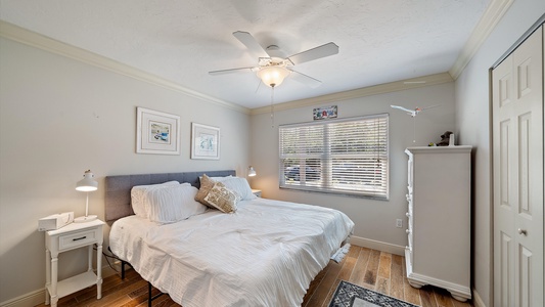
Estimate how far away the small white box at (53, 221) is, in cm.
182.8
